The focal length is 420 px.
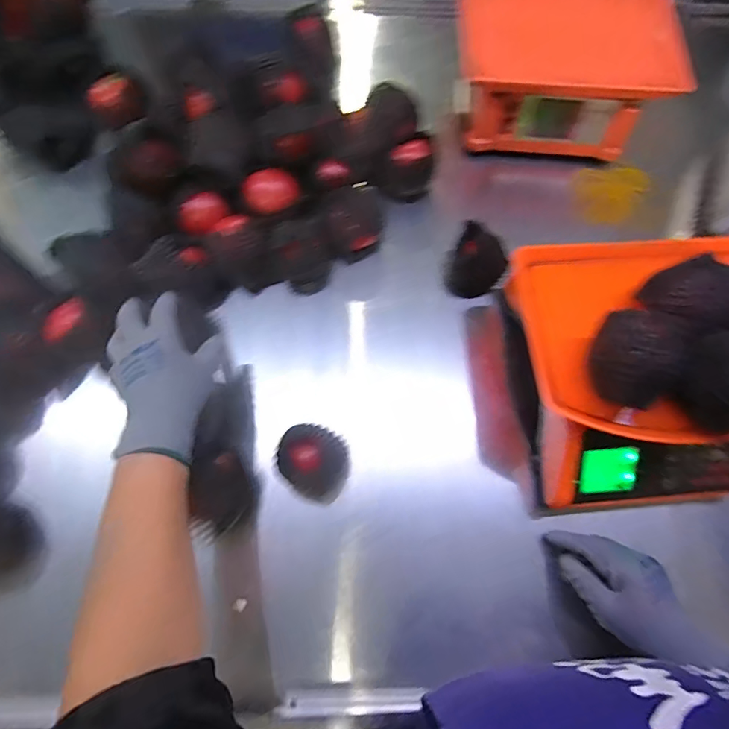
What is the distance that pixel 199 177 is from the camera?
53.2 cm

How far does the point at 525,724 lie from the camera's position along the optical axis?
0.222m

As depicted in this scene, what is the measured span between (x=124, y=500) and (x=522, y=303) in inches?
16.35

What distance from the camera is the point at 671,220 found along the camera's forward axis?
2.174 feet

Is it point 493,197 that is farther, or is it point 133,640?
point 493,197

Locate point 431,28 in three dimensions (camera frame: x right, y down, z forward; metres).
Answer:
(0.123, -0.612, 0.762)

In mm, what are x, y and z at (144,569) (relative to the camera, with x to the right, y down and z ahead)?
(-154, 144, 301)

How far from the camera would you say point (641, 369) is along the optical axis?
357 mm

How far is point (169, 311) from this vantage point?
0.437 metres

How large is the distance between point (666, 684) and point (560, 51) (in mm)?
886

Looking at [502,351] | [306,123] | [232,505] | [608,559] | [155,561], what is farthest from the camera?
[502,351]

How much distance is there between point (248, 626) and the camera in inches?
20.03

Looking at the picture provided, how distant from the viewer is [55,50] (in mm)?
692

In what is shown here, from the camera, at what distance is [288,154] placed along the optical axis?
555mm

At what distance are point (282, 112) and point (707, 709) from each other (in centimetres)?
66.9

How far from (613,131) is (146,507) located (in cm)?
75.6

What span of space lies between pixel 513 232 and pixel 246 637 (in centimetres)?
71.7

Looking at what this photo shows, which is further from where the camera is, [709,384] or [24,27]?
[24,27]

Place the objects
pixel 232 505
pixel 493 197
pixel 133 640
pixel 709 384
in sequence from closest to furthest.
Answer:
pixel 133 640, pixel 709 384, pixel 232 505, pixel 493 197

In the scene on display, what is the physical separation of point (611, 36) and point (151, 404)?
34.31 inches

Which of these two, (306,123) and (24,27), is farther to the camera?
(24,27)

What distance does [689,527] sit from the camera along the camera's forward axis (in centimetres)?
50.9

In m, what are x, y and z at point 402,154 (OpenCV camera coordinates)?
(0.053, -0.289, 0.577)
